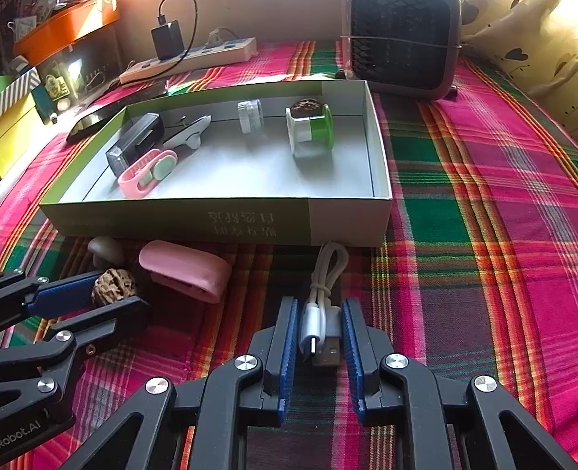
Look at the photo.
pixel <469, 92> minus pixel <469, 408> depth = 222 millimeters
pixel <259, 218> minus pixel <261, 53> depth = -278 millimeters
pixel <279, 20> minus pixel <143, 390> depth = 391 millimeters
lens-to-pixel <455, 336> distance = 114 millimeters
